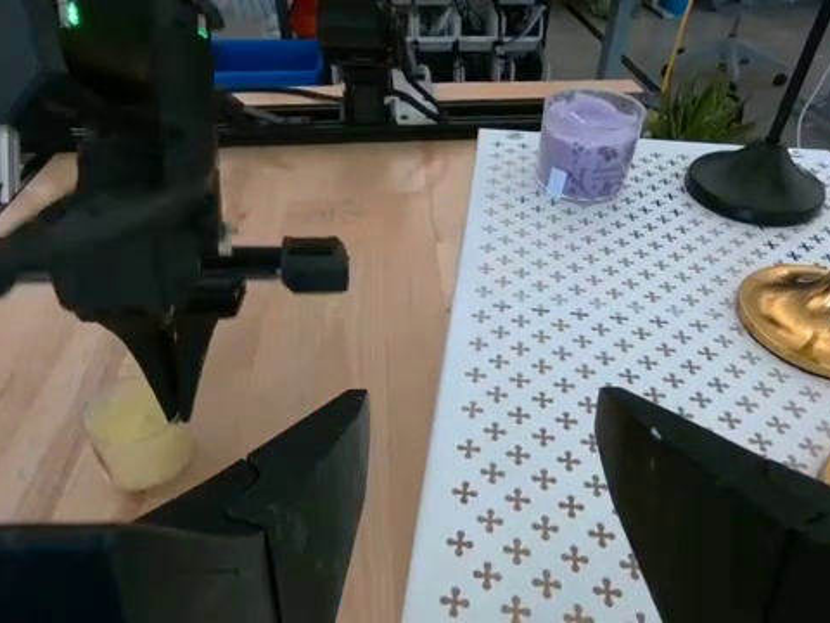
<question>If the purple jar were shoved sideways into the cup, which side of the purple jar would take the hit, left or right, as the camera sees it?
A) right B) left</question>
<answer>B) left</answer>
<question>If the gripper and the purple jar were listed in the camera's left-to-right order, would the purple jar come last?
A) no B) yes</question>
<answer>B) yes</answer>
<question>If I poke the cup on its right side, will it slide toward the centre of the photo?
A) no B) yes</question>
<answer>A) no</answer>
